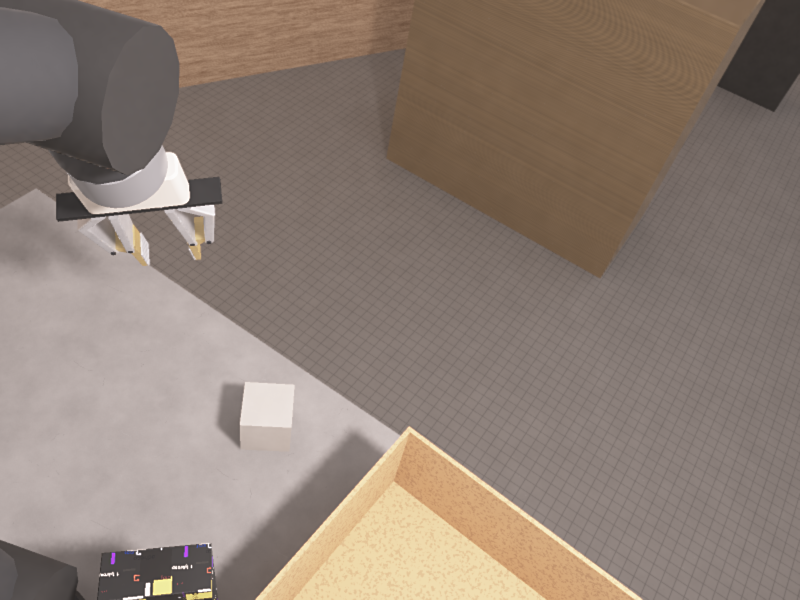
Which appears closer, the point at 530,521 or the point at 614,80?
the point at 530,521

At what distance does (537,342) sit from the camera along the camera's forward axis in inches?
86.35

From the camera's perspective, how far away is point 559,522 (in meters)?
1.826

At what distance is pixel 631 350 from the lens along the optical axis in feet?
7.322

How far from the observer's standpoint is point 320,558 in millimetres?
740

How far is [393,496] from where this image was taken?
832mm

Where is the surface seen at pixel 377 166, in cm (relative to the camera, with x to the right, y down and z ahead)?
(-8.2, -48.4, 260.4)

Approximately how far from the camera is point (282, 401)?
82.7 centimetres

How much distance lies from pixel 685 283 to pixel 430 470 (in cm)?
195.0

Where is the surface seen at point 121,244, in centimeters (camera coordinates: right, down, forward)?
(-25.2, -5.0, 65.1)

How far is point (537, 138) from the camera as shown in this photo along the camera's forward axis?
2219 mm

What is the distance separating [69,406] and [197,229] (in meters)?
0.332

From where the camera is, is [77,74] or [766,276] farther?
[766,276]

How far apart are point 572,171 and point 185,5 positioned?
1448 millimetres

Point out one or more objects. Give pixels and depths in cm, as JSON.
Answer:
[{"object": "cube", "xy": [266, 417], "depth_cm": 81.1}]

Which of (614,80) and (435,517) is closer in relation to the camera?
(435,517)

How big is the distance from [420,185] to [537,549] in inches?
77.08

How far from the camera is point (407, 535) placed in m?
0.805
